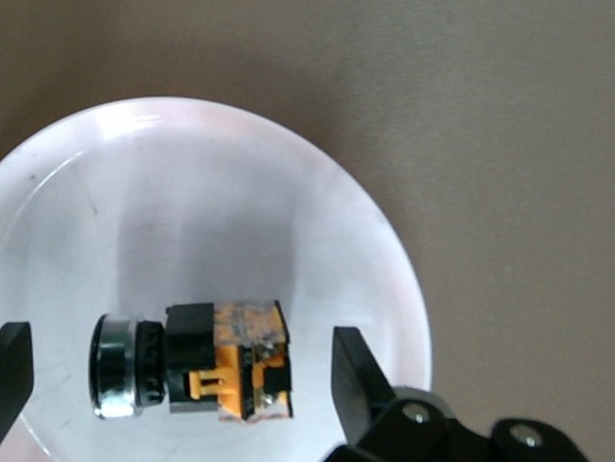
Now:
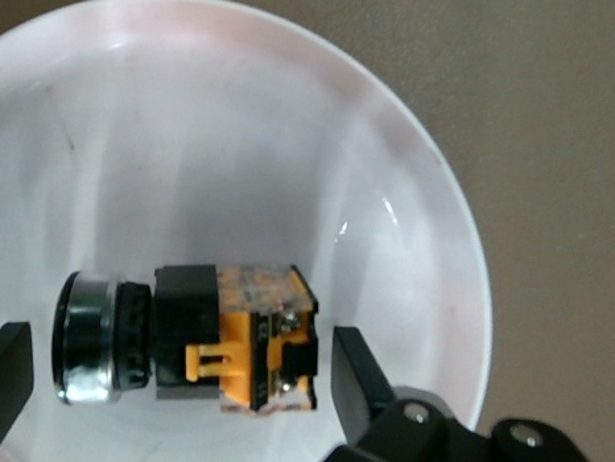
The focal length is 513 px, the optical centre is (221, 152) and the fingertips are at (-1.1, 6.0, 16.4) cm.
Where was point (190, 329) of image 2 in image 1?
[192, 359]
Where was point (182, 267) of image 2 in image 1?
[187, 305]
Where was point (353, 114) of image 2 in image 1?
[314, 183]
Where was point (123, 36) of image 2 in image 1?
[132, 125]
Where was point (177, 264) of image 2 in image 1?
[183, 303]
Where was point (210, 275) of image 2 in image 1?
[208, 313]
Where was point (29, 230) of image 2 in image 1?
[65, 278]
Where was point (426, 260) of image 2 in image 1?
[380, 294]
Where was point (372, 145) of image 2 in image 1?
[331, 206]
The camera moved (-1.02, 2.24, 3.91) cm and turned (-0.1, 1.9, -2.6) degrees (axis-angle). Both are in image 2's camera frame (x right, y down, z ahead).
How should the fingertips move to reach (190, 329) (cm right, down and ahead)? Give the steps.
Match in image 1: (192, 359)
Lens distortion: small
Without the rotation = (192, 359) rotated by (0.1, -1.9, 2.6) degrees = (166, 357)
Disparity in y = 357 - 329 = 28 px
Pixels from centre = 357 - 152 = 205 px
Depth = (focal length · move down - pixels from centre · move ahead) / disparity = (513 · 2.24 - 205 · 3.91) / 28 = (1149.12 - 801.55) / 28 = 347.57 / 28 = 12.4 cm
Right of the camera = (x - centre x) · depth / focal length = (190 - 221) · 12.4 / 513 = -0.7 cm
Down from the camera = (y - centre y) · depth / focal length = (329 - 152) · 12.4 / 513 = 4.3 cm
From the fingertips = (right, down, depth) - fingertips = (-0.7, 4.3, 12.4) - (-1.1, 6.0, 16.4) = (0.4, -1.7, -4.0) cm
Is that point where the fingertips would close? no
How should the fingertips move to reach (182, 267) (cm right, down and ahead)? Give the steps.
Match in image 1: (187, 305)
Lens distortion: small
Without the rotation = (187, 305) rotated by (0.1, -1.9, 2.6) degrees = (163, 302)
Disparity in y = 302 - 267 = 35 px
Pixels from centre = 302 - 152 = 150 px
Depth = (focal length · move down - pixels from centre · move ahead) / disparity = (513 · 2.24 - 150 · 3.91) / 35 = (1149.12 - 586.5) / 35 = 562.62 / 35 = 16.1 cm
Right of the camera = (x - centre x) · depth / focal length = (182 - 221) · 16.1 / 513 = -1.2 cm
Down from the camera = (y - centre y) · depth / focal length = (267 - 152) · 16.1 / 513 = 3.6 cm
From the fingertips = (right, down, depth) - fingertips = (-1.2, 3.6, 16.1) - (-1.1, 6.0, 16.4) = (-0.1, -2.4, -0.3) cm
Is that point where the fingertips would close? no
